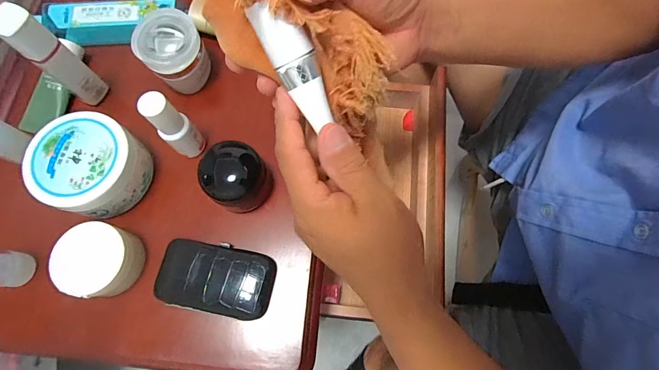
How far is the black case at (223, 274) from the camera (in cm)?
34.6
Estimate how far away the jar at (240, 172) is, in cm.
36.5
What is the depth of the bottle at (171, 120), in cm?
35.7
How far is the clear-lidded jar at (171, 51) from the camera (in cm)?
39.4
